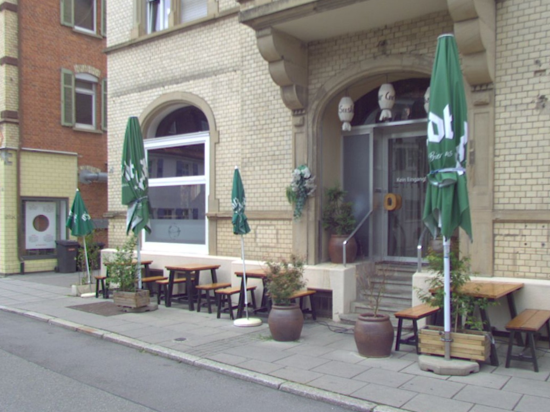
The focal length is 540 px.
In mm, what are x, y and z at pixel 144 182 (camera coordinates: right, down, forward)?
(-2349, -403, 9617)

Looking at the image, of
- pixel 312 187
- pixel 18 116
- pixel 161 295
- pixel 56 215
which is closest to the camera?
pixel 312 187

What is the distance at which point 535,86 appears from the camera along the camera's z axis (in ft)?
22.4

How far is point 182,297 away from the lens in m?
11.3

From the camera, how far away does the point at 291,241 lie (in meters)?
8.99

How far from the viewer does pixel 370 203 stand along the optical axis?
356 inches

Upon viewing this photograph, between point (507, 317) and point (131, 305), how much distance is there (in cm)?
602

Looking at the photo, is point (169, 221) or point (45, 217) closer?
point (169, 221)

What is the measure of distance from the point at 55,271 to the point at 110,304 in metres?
7.63

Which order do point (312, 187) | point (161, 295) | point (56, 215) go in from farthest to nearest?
point (56, 215)
point (161, 295)
point (312, 187)

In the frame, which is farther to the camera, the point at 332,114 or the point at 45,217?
the point at 45,217

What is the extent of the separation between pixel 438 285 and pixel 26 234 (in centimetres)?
1425

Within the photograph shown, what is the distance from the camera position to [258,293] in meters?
9.21

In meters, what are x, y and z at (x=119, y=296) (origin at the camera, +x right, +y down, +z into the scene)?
(-3.23, 1.83, 11.00)

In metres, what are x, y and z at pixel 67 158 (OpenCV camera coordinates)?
(-7.00, -1.55, 17.98)

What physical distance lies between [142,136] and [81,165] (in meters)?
9.66

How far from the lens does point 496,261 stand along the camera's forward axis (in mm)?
6952

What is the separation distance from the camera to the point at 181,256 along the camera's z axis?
36.3 feet

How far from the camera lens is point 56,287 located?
1443cm

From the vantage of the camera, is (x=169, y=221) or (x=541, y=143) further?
(x=169, y=221)

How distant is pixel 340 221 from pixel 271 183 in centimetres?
140

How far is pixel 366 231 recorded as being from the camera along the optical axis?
9051 millimetres

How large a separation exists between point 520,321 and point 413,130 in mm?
3471
